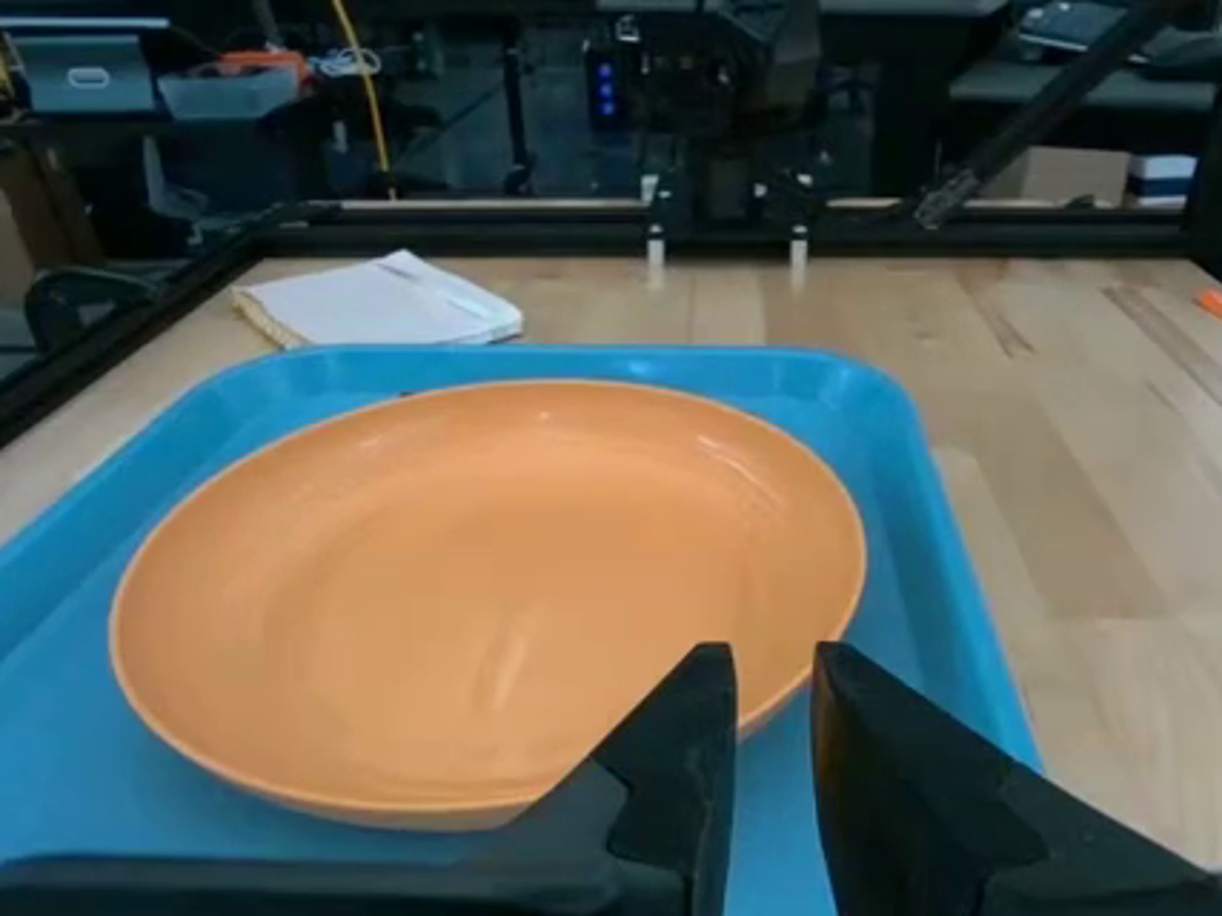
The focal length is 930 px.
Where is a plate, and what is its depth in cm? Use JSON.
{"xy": [410, 602], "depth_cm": 34.7}
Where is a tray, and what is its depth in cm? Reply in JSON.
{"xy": [18, 762], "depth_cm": 28.2}
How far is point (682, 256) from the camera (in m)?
0.718
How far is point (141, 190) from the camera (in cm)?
263.0
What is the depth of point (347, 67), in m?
2.182
